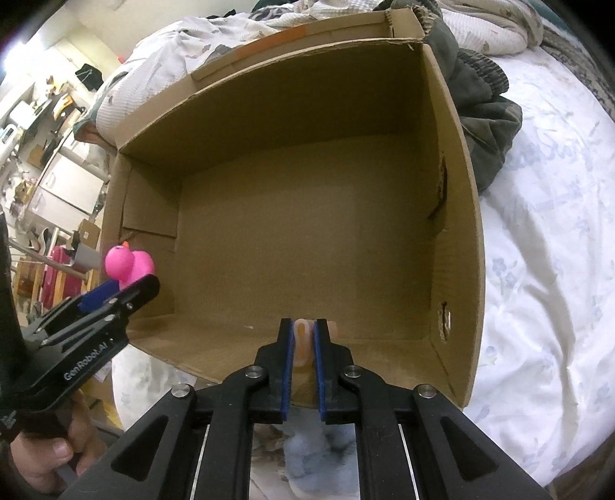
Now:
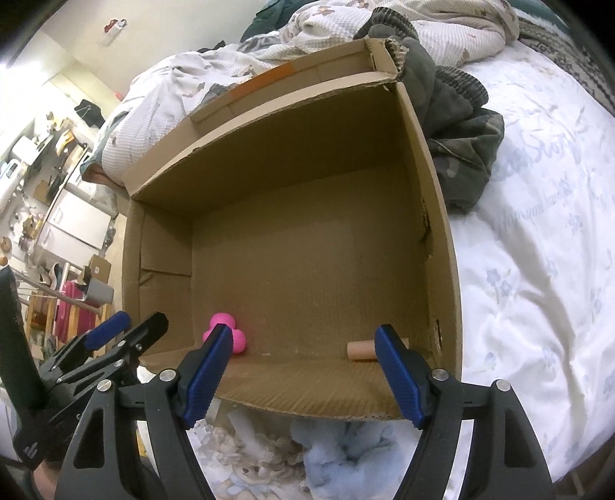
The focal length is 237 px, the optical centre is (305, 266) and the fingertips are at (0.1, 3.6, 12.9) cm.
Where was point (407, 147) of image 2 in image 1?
[427, 111]
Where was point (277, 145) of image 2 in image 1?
[281, 97]
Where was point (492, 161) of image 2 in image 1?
[508, 148]
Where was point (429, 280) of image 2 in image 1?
[435, 259]
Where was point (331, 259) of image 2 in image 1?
[328, 227]
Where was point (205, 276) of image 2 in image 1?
[190, 238]
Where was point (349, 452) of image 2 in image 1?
[333, 443]
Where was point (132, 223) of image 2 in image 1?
[117, 178]
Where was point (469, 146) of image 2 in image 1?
[487, 127]
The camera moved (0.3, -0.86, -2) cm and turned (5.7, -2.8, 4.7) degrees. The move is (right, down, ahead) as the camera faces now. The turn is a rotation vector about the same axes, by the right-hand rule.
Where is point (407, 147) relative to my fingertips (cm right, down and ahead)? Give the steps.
In image 1: (427, 111)
Lens distortion: too large to triangulate
Estimated depth ≈ 13.8 cm
Right of the camera ≈ 7.1 cm
Down from the camera ≈ -8.3 cm
From the fingertips = (right, down, depth) − fingertips = (7.1, -8.3, 13.8) − (0.1, 3.6, 12.9) = (7.0, -11.9, 0.9) cm
Is that point where the fingertips would close? no
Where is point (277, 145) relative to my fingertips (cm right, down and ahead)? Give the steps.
In image 1: (281, 97)
Lens distortion: too large to triangulate
Estimated depth ≈ 16.6 cm
Right of the camera ≈ -2.2 cm
Down from the camera ≈ -9.4 cm
From the fingertips = (right, down, depth) − fingertips = (-2.2, -9.4, 16.6) − (0.1, 3.6, 12.9) = (-2.3, -13.0, 3.7) cm
Is that point where the fingertips would close? no
